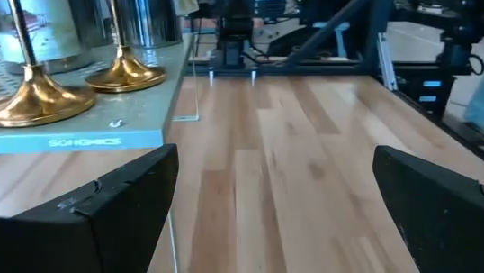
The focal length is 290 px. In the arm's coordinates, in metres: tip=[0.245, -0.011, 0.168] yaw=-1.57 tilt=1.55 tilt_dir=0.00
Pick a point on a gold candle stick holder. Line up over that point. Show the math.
Gold candle stick holder: pixel (44, 103)
Spot straight below the gripper: below the image
Error right in the image: about -0.144 m
Error up in the image: about 0.081 m
Image right, in the arm's axes = (cos(yaw), sin(yaw)) = (cos(-1.57), sin(-1.57)) = (0.001, -1.000)
Image up, in the arm's axes = (-sin(yaw), cos(yaw)) = (1.000, 0.001)
Move = error right * image right + error up * image up = -0.144 * (0.001, -1.000) + 0.081 * (1.000, 0.001) = (0.081, 0.144) m
Target = tip + move = (0.245, -0.011) + (0.081, 0.144) = (0.326, 0.133) m
Length of the move = sqrt(0.081^2 + 0.144^2) = 0.165 m
Already lined up (within 0.02 m)? 0.165 >= 0.02, so no
